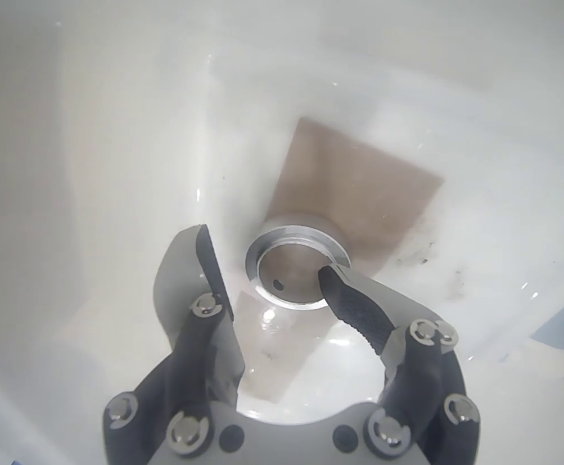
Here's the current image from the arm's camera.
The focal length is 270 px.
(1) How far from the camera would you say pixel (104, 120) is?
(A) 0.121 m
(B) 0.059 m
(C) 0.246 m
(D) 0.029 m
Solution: A
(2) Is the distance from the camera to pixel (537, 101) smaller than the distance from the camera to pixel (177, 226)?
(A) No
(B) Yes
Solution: B
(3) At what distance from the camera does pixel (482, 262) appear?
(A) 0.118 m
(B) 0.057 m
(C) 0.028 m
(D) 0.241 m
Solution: A
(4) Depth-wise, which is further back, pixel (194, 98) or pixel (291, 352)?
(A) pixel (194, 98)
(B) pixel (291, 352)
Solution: B
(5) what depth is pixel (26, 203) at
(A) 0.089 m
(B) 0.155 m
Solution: B
